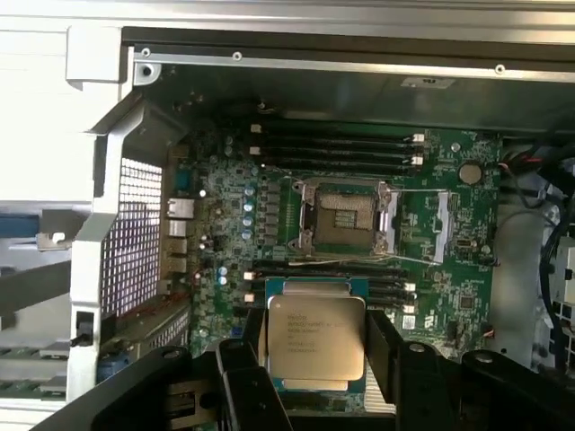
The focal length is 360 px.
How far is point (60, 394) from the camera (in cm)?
34.9
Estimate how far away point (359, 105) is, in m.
0.291
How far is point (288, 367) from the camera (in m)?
0.136
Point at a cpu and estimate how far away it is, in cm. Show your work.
Location: (315, 336)
Edges: (314, 390), (316, 279)
Size in the image = √((316 − 314)² + (390 − 279)²) = 111 px
True size ≈ 4.3 cm
Depth = focal length × true size / size in the image = 360 × 4.3 / 111 = 13.9 cm
